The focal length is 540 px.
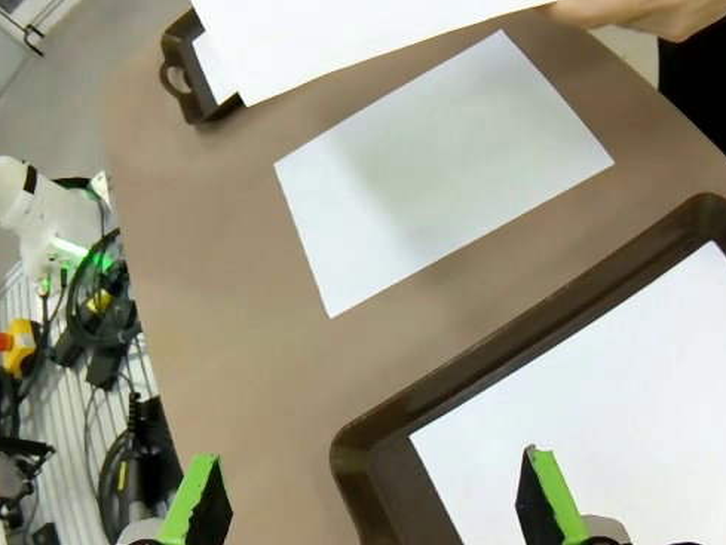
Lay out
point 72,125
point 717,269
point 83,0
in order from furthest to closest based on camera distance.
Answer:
point 83,0
point 72,125
point 717,269

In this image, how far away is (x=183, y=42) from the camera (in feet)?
2.535

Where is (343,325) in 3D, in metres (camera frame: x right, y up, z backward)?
(-0.017, -0.048, -0.485)

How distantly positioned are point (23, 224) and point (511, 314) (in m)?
0.783

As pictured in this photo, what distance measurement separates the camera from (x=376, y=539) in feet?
1.248

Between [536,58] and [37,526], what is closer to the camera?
[536,58]

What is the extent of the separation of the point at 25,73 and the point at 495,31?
416.2 cm

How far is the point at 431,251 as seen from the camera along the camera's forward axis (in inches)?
18.75

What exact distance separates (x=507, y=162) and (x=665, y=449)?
28.5cm

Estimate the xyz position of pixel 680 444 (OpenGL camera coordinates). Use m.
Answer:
(0.231, -0.123, -0.328)

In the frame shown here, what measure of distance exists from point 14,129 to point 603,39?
11.559ft

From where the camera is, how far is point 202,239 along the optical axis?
59.9 cm

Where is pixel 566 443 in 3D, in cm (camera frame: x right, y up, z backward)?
(15.1, -12.5, -36.4)

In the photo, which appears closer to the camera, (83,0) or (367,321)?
(367,321)

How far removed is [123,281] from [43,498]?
42.1cm

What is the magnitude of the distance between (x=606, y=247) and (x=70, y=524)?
2.834 feet

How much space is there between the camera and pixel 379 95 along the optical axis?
57.2 cm

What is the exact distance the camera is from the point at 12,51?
3.335 meters

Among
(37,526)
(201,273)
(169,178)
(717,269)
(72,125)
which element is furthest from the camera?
(72,125)

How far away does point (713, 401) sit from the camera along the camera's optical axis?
32.8 centimetres

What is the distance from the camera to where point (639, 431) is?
0.345 metres

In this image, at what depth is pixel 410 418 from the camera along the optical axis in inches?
16.34

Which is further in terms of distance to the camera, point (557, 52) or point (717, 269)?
point (557, 52)
